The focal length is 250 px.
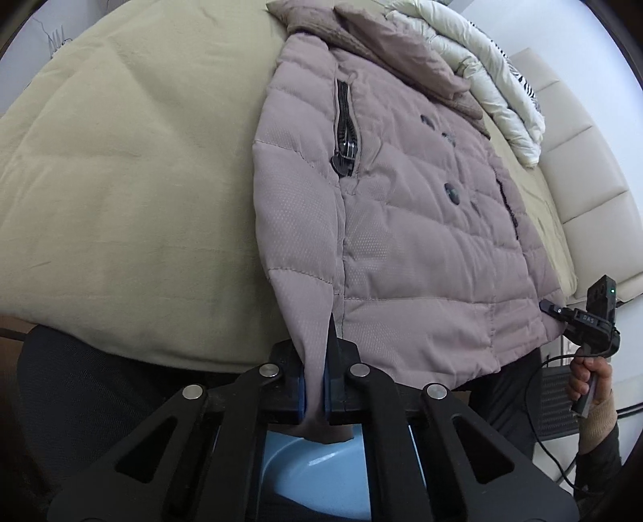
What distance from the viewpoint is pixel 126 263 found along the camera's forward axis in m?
0.114

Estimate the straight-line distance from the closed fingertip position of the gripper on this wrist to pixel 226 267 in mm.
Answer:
62

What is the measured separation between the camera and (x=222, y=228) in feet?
0.465

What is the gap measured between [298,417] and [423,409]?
0.038 meters

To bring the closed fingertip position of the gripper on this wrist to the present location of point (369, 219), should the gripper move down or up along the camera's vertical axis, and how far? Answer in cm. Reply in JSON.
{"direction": "up", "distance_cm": 6.7}

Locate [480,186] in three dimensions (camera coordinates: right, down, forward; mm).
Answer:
(227, -110, 281)

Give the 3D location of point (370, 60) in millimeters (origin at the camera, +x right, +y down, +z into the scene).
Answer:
(83, -325, 290)

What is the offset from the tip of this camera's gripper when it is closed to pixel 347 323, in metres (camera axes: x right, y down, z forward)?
(0.018, 0.001, 0.019)

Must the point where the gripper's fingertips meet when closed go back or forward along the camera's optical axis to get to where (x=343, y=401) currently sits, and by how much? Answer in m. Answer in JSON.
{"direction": "back", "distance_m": 0.063}

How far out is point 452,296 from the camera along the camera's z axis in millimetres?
201

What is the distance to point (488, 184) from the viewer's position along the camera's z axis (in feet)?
0.983

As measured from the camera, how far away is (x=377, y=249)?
6.60 inches

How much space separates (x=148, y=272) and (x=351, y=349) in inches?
4.59

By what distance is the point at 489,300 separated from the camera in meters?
0.226

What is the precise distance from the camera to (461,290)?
0.673ft

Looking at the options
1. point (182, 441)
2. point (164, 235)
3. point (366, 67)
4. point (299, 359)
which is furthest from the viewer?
point (366, 67)

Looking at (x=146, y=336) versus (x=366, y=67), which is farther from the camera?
(x=366, y=67)

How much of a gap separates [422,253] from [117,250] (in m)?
0.213

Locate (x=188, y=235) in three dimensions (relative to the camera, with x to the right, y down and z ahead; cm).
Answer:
(-7.7, -1.7, 13.2)

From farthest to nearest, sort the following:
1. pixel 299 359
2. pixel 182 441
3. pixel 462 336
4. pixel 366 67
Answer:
1. pixel 366 67
2. pixel 462 336
3. pixel 299 359
4. pixel 182 441

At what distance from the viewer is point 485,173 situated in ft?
1.012

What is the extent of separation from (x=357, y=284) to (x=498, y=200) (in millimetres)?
317

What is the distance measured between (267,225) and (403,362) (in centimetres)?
12.8

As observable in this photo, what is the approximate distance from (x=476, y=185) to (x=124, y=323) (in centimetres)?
38.8

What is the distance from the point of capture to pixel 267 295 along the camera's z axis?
5.50 inches

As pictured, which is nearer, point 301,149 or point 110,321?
point 110,321
